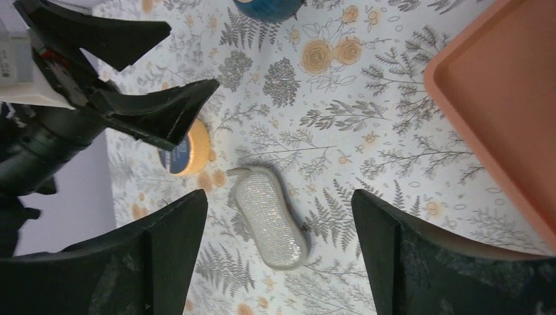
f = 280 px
In this image, the depth of the pink tray located at (499, 98) is roughly 0.23 m.
Judging by eye, the surface at (285, 119) is 0.38 m from the camera.
The picture puts the surface at (414, 73) at a depth of 0.28 m.
In this image, the depth of the surface at (459, 143) is roughly 0.27 m.
The distance separating the pink tray located at (499, 98) and the surface at (397, 62) is roughly 0.10 m.
In this image, the surface at (307, 188) is behind the surface at (510, 183) by roughly 0.16 m.
Seen from the camera, the surface at (397, 62) lies at a depth of 0.29 m.
